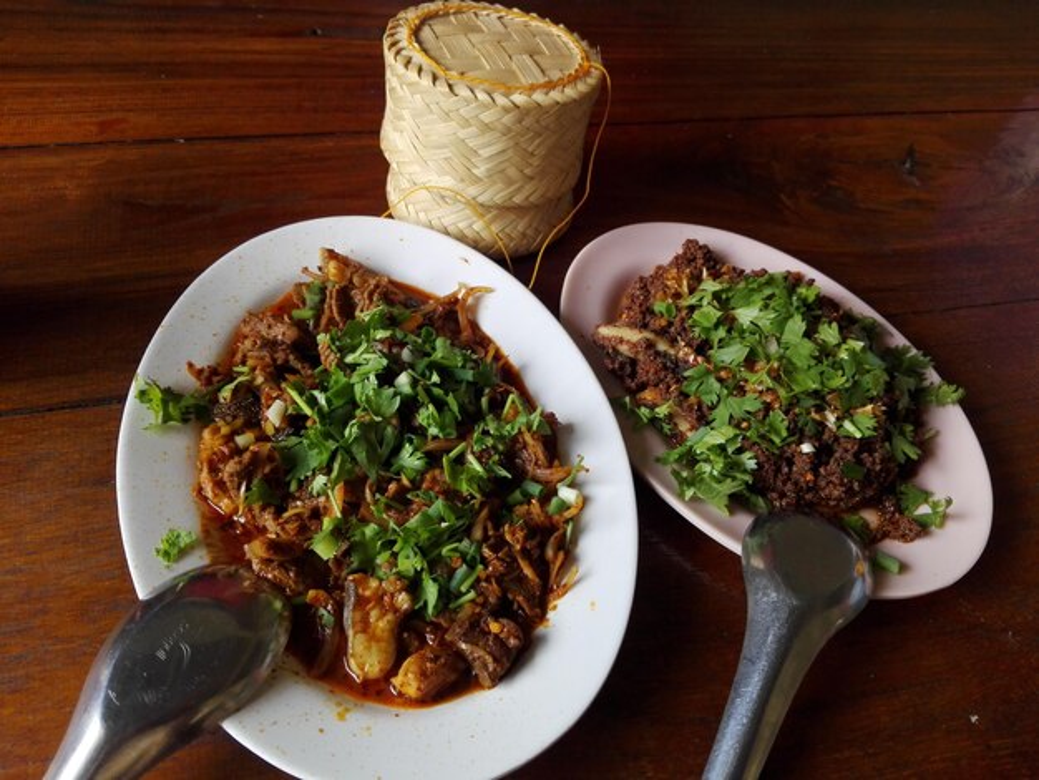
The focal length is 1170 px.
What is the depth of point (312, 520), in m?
0.508
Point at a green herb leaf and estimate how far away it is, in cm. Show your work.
Pixel: (171, 404)
Edge pixels: (135, 394), (211, 415)
Size in the image = sqrt((211 - 135)**2 + (415 - 394)**2) = 79 px
True size ~ 3.4 cm
Depth = focal length * true size / size in the image = 1170 * 3.4 / 79 = 50.4 cm
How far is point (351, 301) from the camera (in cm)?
56.6
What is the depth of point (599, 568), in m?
0.496
